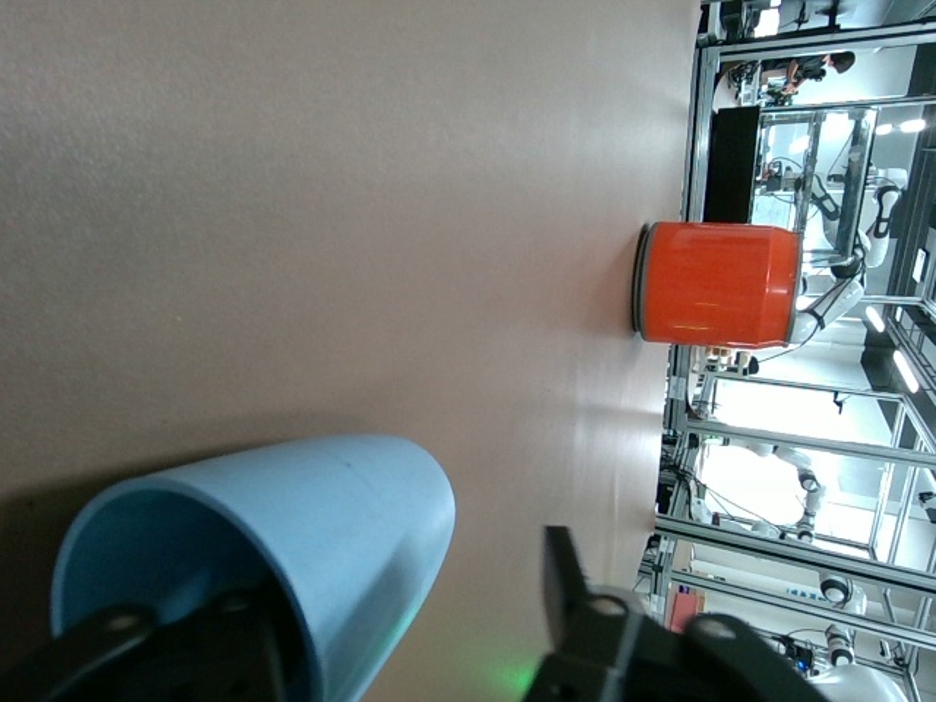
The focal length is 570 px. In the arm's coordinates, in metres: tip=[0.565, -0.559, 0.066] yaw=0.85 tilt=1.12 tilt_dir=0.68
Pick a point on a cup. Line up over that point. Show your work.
Cup: at (294, 527)
Where the gripper would land: (420, 567)
Gap right in the image ≈ -0.043 m
Gap up in the image ≈ 0.035 m
Image right, in the arm's axes = (cos(yaw), sin(yaw)) = (cos(0.85), sin(0.85)) = (0.660, 0.751)
Image up, in the arm's axes = (-sin(yaw), cos(yaw)) = (-0.751, 0.660)
Move = gap right * image right + gap up * image up = -0.043 * (0.660, 0.751) + 0.035 * (-0.751, 0.660) = (-0.055, -0.009) m
Goal = tip + move = (0.565, -0.559) + (-0.055, -0.009) = (0.510, -0.568) m
Length of the move = sqrt((-0.055)^2 + (-0.009)^2) = 0.056 m
Lined up before moving (within 0.02 m)? 0.056 >= 0.02, so no
